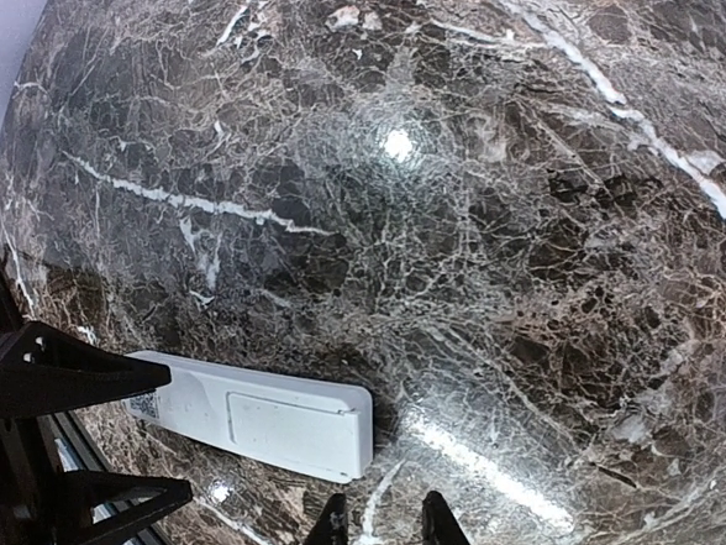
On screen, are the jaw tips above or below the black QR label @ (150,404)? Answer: below
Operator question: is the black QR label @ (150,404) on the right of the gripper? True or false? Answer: false
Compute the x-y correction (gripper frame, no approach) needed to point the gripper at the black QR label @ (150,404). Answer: 12.3 centimetres to the left, 4.8 centimetres down
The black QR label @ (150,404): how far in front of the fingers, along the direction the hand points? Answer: 8.8 centimetres
